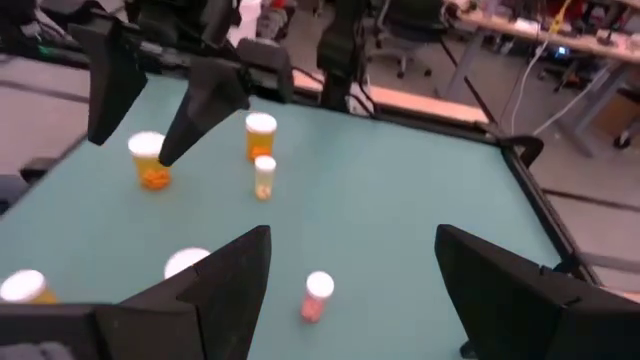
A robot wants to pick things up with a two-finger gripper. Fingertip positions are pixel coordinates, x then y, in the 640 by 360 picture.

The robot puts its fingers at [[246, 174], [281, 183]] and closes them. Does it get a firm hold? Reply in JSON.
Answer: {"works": true}

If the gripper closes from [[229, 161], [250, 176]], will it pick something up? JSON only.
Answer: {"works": false, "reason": "finger_hits_object"}

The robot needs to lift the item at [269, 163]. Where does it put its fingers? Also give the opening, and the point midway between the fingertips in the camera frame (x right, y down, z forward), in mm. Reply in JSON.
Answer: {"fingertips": [[247, 177], [280, 180]], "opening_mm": 45, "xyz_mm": [-78, -3, 441]}

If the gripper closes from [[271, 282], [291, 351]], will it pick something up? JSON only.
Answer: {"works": false, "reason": "misses"}

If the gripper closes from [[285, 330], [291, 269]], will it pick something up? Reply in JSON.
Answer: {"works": false, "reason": "slips"}

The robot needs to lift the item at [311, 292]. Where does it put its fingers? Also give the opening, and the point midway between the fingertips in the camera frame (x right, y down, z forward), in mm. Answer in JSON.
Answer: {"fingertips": [[293, 290], [336, 307]], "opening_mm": 46, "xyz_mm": [-7, 118, 324]}

